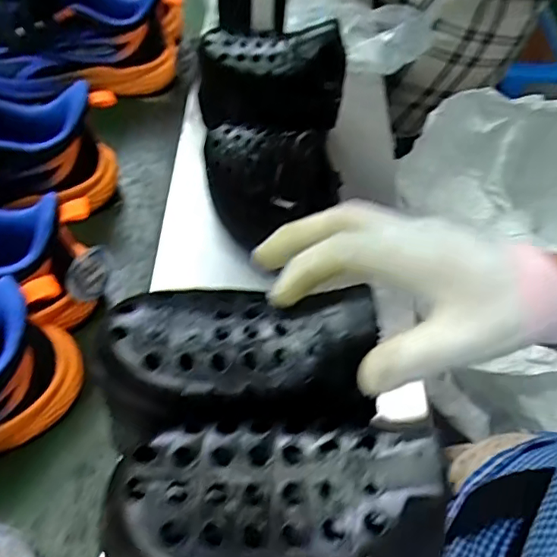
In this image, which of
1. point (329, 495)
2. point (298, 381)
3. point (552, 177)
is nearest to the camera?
point (329, 495)

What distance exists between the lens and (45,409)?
1.362 feet

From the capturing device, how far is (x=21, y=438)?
41.8 centimetres

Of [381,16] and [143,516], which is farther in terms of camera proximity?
[381,16]

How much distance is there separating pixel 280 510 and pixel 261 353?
0.07 meters

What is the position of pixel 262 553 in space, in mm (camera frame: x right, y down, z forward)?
(-7, 111, 221)

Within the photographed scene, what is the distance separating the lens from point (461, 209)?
923mm

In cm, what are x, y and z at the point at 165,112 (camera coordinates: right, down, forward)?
(-14.5, -21.3, 70.3)

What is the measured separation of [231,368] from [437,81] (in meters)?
0.86

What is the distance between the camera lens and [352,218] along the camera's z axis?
29.3 centimetres

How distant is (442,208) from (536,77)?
1.181 feet

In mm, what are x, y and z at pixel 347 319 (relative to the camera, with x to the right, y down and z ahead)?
(33, 20, 266)

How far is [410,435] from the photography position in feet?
0.75

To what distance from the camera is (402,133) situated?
3.630 feet

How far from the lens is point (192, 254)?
0.61 m

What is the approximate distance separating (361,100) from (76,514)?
0.57 metres

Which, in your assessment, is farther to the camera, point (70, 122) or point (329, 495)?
point (70, 122)

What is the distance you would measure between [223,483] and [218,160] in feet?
1.11

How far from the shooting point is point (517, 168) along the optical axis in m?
0.95

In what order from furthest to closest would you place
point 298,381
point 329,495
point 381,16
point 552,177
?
1. point 552,177
2. point 381,16
3. point 298,381
4. point 329,495

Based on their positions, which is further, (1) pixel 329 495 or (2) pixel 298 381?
(2) pixel 298 381

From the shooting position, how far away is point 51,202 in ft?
1.35

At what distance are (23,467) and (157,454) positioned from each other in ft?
0.85
